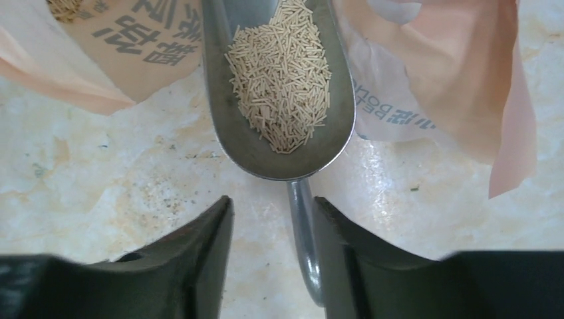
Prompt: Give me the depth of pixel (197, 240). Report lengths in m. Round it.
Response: The estimated depth of pixel (197, 240) from the camera is 0.09 metres.

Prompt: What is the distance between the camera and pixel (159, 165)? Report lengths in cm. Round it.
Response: From the viewpoint of this photo, pixel (159, 165) is 21 centimetres away.

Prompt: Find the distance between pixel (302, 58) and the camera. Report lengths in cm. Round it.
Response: The distance from the camera to pixel (302, 58) is 19 centimetres.

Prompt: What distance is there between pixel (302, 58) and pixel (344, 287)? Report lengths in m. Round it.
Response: Measured in 3D, the distance from pixel (302, 58) to pixel (344, 287) is 0.15 metres.

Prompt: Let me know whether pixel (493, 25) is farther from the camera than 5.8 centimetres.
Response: Yep

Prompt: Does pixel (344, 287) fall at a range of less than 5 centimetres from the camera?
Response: Nope

